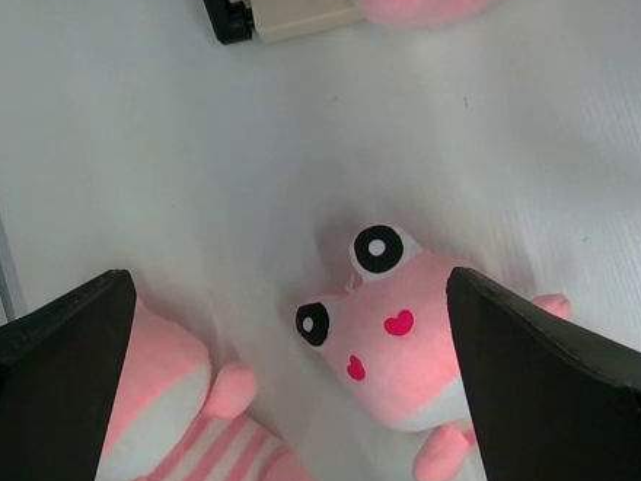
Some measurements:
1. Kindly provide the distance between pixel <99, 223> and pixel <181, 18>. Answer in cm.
Approximately 16 cm.
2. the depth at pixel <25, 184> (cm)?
Approximately 41 cm.
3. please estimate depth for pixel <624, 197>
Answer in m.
Approximately 0.38 m.
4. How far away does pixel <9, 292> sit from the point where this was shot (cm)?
Approximately 43 cm.
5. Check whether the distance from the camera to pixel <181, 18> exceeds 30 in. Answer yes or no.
No.
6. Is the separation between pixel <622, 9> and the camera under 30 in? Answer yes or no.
Yes.
